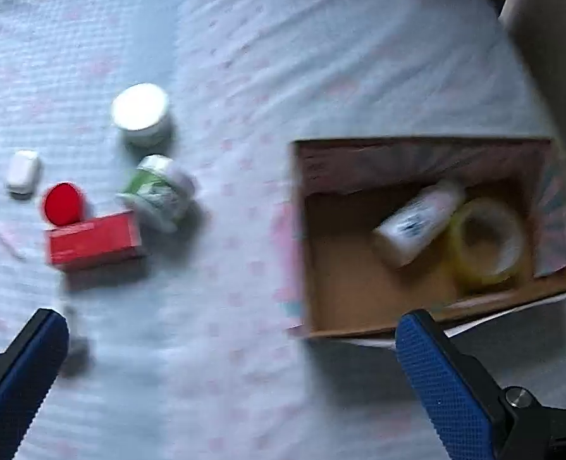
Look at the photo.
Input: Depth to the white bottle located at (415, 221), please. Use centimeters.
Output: 37.7cm
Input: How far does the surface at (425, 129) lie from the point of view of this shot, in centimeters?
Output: 46.7cm
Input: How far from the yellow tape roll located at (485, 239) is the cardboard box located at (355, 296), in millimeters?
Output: 178mm
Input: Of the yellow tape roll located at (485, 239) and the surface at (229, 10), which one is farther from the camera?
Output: the surface at (229, 10)
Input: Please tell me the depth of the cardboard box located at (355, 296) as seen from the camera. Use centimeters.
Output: 39.5cm
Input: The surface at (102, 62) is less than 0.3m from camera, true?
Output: no
